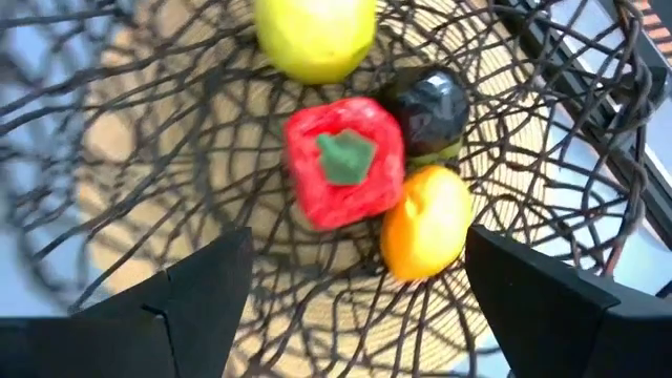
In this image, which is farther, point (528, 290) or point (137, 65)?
point (137, 65)

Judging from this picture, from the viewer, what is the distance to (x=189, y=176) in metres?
0.241

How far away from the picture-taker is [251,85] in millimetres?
252

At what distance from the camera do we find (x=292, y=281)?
9.65 inches

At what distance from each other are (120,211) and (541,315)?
20.8cm

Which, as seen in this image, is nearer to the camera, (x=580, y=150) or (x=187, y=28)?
(x=187, y=28)

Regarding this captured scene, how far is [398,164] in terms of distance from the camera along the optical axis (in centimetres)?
17.0

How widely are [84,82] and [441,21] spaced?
23.4 cm

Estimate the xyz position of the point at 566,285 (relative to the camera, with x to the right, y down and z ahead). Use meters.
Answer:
(0.047, 0.020, 0.069)

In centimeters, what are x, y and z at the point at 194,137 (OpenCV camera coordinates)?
(-9.9, -3.5, 24.3)

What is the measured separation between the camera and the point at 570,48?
0.273m

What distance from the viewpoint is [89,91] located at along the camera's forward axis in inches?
7.08

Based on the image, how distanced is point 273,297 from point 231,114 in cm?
13.5

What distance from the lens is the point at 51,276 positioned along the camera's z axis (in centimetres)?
23.3

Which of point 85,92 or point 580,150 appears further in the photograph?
point 580,150

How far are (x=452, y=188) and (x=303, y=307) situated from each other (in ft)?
0.421

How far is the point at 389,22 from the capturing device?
0.260 meters

